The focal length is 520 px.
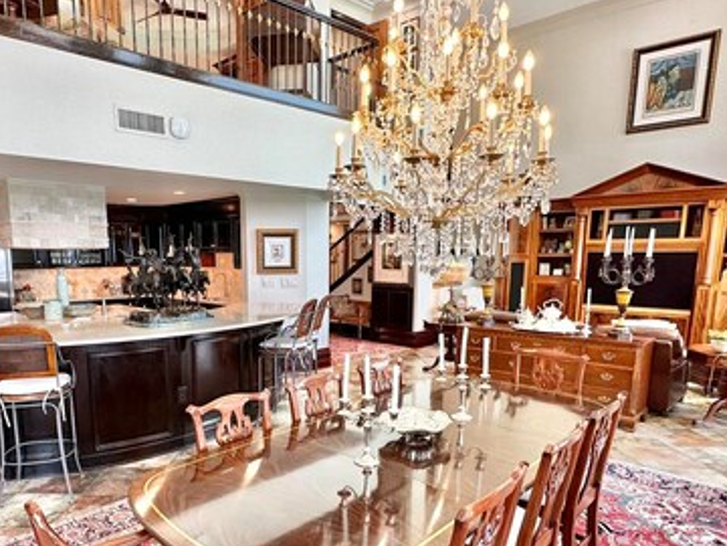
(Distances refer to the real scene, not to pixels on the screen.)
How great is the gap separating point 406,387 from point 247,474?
164 cm

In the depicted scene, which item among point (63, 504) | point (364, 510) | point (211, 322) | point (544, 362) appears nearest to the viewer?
point (364, 510)

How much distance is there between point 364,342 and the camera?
392 inches

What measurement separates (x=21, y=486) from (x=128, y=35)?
212 inches

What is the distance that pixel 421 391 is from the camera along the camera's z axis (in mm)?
3220

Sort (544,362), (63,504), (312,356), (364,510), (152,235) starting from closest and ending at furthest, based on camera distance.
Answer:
(364,510)
(63,504)
(544,362)
(312,356)
(152,235)

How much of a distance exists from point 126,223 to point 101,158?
5311 millimetres

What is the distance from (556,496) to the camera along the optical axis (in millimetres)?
2110

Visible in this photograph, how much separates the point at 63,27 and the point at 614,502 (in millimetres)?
6961

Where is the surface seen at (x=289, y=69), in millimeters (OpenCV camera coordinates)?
(-985, -2478, 6880)

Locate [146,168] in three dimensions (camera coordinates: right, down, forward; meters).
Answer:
(-1.91, -0.88, 4.49)

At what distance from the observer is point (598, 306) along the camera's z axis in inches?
329

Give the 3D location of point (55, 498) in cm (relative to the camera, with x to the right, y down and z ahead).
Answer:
(-211, 154, 314)

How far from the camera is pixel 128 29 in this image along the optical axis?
649cm

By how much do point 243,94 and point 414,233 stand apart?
282cm

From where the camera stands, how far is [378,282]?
1022 centimetres

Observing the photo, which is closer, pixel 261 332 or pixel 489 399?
pixel 489 399

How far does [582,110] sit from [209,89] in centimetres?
625

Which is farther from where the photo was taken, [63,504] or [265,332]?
[265,332]

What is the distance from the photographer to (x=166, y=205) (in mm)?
8572

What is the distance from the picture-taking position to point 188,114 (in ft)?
15.8

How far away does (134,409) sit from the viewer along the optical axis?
390 centimetres

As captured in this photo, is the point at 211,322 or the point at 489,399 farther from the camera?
the point at 211,322
